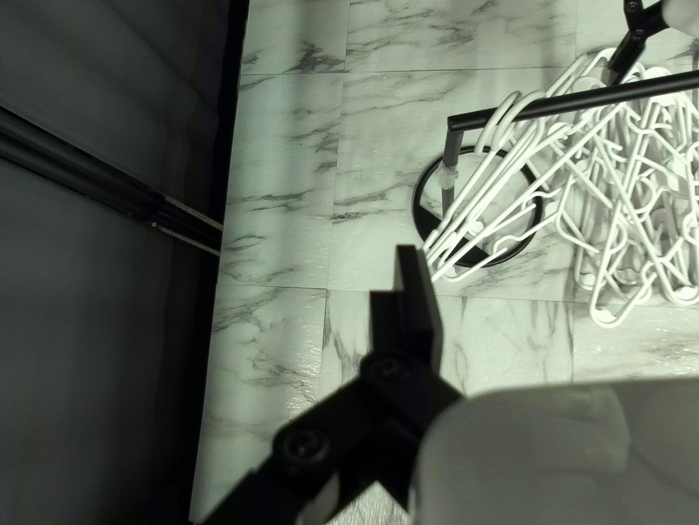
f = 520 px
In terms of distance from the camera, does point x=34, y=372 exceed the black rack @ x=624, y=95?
yep
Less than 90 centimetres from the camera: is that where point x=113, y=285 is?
yep
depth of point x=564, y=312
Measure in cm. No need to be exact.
64 centimetres
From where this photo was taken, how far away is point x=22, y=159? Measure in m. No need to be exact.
0.55 metres
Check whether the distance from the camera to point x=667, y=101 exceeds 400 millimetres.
yep
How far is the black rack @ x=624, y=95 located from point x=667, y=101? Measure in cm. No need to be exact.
39 centimetres
